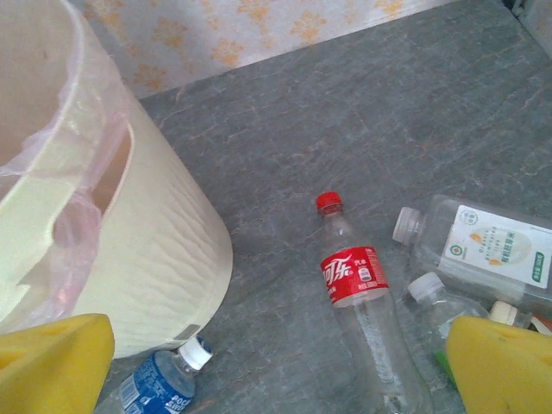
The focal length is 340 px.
Operator: In this picture, how far from the camera is the point at <21, 386>? Measure in cm. Use a full sentence.
Robot: The point at <21, 386> is at a depth of 6.3cm.
Operator: Can you tell how far the point at <278, 174> is from the camera? Measure in cm. Use a full sentence.
Robot: In this image, the depth of the point at <278, 174> is roughly 48.0cm.
Operator: Can you see whether the red-labelled bottle near <355, 276> or the point at <72, 309> is farther from the camera? Use a full sentence.
Robot: Comparing the red-labelled bottle near <355, 276> with the point at <72, 309>, the object at greater depth is the red-labelled bottle near <355, 276>.
Operator: From the point at <21, 386>, how far is the white-labelled bottle near <483, 246>? Measure in cm. Use a full sentence.
Robot: In the real scene, the point at <21, 386> and the white-labelled bottle near <483, 246> are separated by 36.4cm, point to point.
Operator: Is the point at <416, 235> set back farther from the camera than the point at <513, 24>? True or false?
Robot: False
Operator: dist the blue-labelled bottle near <159, 384> to the red-labelled bottle near <355, 276>? Measure in cm. Use a full sentence.
Robot: The distance of the blue-labelled bottle near <159, 384> from the red-labelled bottle near <355, 276> is about 21.9cm.
